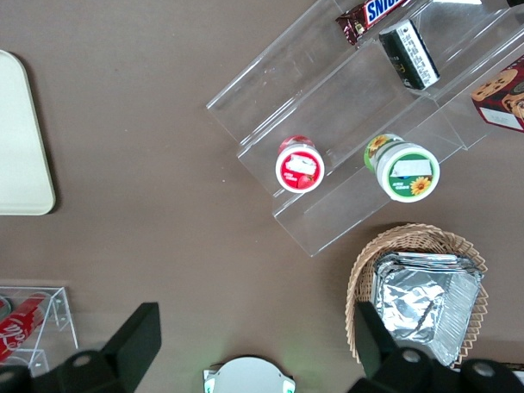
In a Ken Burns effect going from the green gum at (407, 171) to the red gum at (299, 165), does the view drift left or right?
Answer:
left
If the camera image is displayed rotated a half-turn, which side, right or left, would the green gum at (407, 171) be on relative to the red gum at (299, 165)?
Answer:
left
